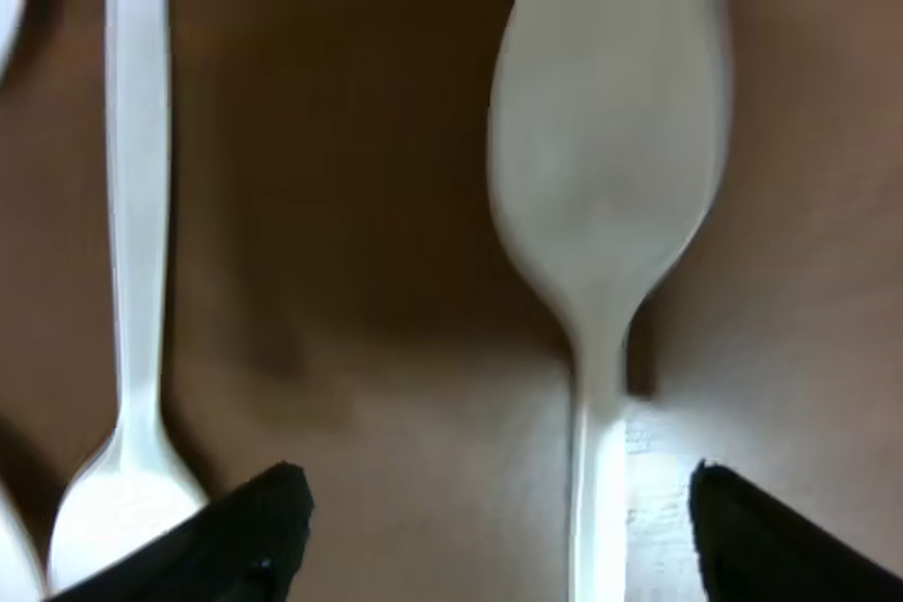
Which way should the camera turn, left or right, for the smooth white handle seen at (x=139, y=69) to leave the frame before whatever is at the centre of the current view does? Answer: Right
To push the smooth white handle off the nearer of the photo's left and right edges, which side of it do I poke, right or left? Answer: Right
